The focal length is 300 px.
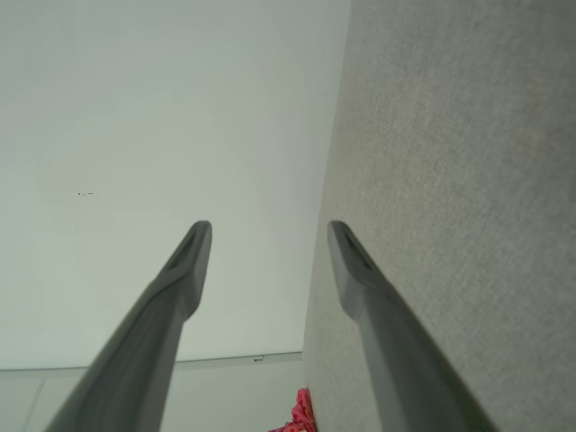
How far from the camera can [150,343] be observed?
0.214ft

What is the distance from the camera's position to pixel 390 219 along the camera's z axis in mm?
219

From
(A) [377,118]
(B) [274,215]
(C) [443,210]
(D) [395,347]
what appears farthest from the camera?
(B) [274,215]

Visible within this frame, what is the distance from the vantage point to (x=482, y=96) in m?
0.14

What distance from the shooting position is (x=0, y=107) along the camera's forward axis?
50.4 centimetres

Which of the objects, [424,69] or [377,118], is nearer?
[424,69]

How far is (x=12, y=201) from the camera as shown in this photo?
606 millimetres

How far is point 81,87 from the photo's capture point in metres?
0.51

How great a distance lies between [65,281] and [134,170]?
41.4cm

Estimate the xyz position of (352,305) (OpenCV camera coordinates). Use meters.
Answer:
(0.018, 0.025, 0.083)

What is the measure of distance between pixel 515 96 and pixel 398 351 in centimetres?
12.2

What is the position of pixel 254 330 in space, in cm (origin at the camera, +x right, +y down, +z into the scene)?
(-11.1, 37.1, 93.8)

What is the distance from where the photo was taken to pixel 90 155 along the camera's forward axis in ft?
1.90

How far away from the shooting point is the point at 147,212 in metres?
0.67

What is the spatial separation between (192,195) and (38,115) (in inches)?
13.35

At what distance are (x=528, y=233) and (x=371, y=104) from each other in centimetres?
16.1

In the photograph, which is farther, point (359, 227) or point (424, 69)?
point (359, 227)

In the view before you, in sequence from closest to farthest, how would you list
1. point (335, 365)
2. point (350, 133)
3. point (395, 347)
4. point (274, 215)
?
point (395, 347), point (350, 133), point (335, 365), point (274, 215)

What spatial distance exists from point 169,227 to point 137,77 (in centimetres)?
33.8

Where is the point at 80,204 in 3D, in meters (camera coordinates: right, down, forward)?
(-0.481, -0.027, 0.633)

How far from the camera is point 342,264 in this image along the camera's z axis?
8.7 cm

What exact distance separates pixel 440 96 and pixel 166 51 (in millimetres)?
507

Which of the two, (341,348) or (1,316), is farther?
(1,316)
